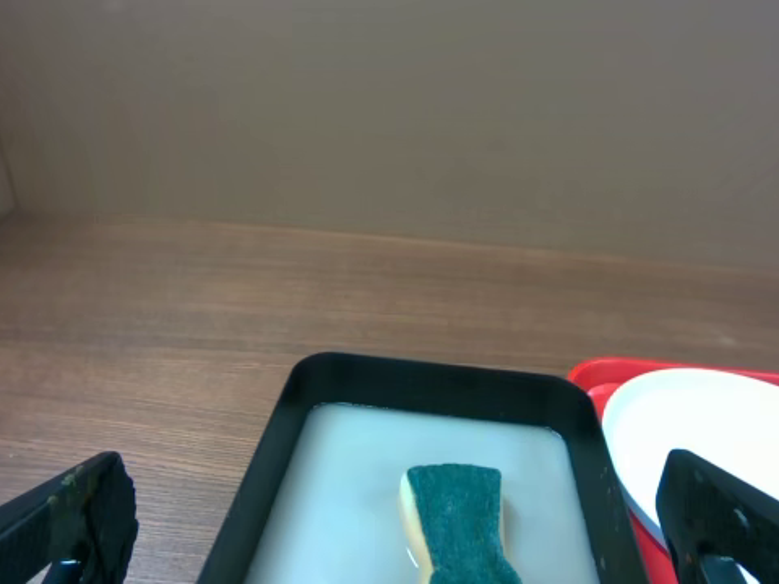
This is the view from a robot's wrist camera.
[request] The sponge - right of the hand or not? Reply YES or NO.
[reply] YES
[request] The white plate at (761, 430) - right of the hand or not? Reply YES or NO.
[reply] YES
[request] Suppose you drive the end effector forward by 10 centimeters. Would you still come up short of the white plate at (761, 430)? Reply YES or NO.
[reply] YES
[request] Which direction along the image's vertical axis must the gripper shift to point at the sponge?
[reply] down
[request] Report the distance the sponge lies ahead of the fingertips along the gripper's heading.
[reply] 11.1 centimeters
